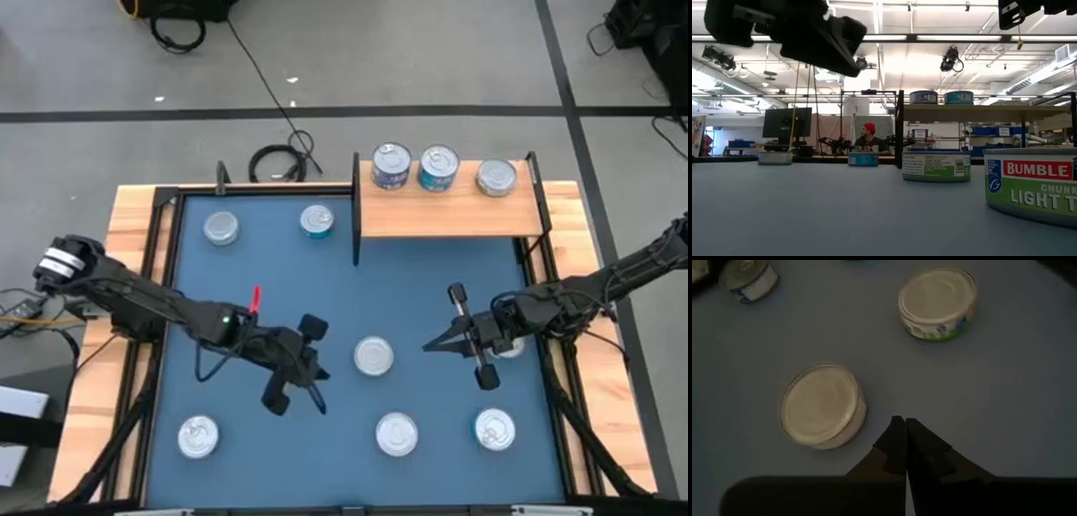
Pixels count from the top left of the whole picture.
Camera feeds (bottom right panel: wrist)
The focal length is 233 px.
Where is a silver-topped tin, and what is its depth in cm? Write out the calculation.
Location: (822, 404)
Edges: (792, 439), (854, 377)
Apparent size = sqrt((854 - 792)^2 + (439 - 377)^2) = 88 px
Physical size: about 8.2 cm
Distance from the camera = focal length * physical size / apparent size = 233 * 8.2 / 88 = 21.7 cm
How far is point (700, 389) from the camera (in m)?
0.33
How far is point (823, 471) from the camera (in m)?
0.23
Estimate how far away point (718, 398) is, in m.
0.31
